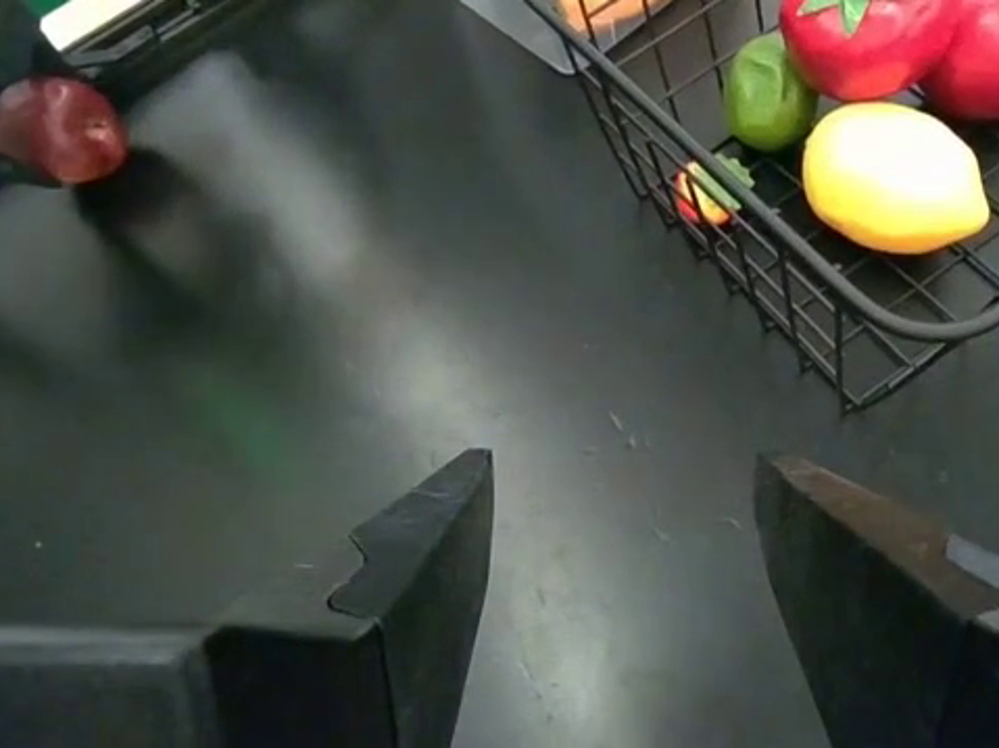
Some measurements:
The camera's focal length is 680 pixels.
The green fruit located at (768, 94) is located 10.4 inches from the end effector's fingertips.
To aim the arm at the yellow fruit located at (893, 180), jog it 4.5 inches right and 1.3 inches up.
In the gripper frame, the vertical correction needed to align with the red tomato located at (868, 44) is 3.2 inches up.
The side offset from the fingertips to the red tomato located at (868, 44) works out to 4.0 inches right.
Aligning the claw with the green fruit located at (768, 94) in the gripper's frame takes 3.0 inches right and 2.6 inches up.
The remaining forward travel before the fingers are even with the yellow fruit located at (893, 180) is 7.3 inches.
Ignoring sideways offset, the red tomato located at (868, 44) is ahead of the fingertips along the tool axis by 7.5 inches.
